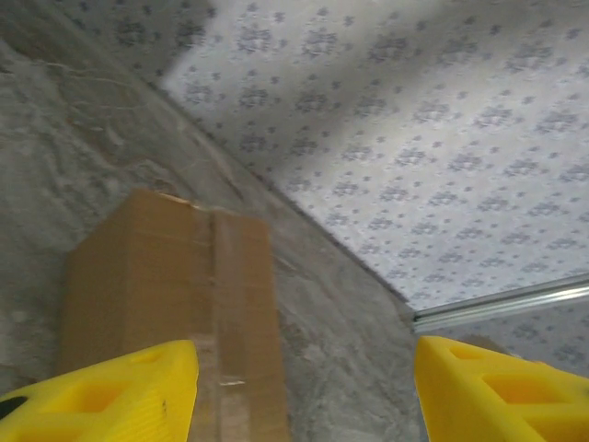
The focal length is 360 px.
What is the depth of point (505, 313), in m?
0.84
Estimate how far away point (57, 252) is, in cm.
36.2
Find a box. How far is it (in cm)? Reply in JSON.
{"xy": [170, 269], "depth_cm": 26.7}
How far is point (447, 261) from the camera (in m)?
0.78
